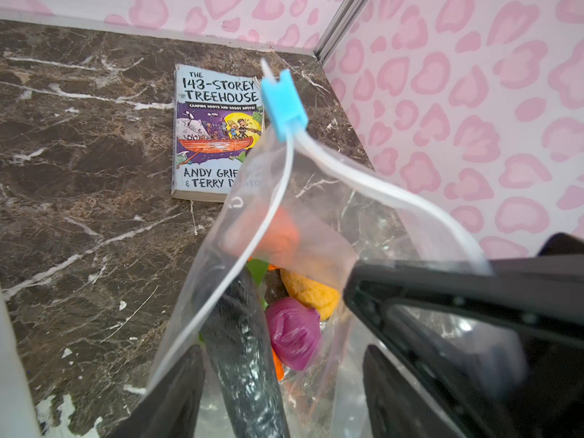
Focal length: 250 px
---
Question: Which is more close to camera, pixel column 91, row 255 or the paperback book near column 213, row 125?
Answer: Pixel column 91, row 255.

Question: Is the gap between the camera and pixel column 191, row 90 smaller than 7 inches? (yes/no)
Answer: No.

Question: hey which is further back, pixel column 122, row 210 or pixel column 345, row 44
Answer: Pixel column 345, row 44.

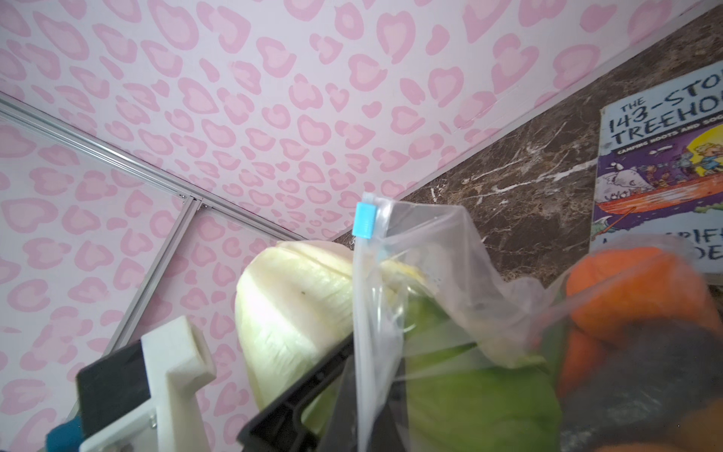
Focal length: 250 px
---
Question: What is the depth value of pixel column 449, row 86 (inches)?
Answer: 16.8 inches.

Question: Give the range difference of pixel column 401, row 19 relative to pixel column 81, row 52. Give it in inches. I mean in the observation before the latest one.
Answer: 7.9 inches.

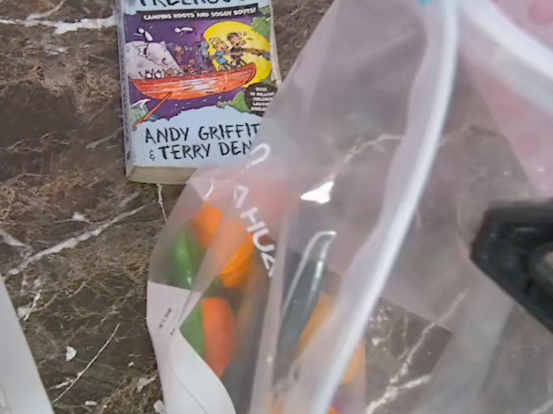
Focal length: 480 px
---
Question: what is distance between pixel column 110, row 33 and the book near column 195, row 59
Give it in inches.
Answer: 3.0 inches.

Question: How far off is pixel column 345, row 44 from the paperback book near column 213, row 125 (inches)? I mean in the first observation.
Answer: 17.7 inches.

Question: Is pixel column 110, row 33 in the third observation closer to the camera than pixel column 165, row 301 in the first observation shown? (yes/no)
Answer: No.

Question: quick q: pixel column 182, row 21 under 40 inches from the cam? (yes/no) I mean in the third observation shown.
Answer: Yes.

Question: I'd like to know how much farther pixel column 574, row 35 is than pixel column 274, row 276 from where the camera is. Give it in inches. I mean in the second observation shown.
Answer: 8.4 inches.

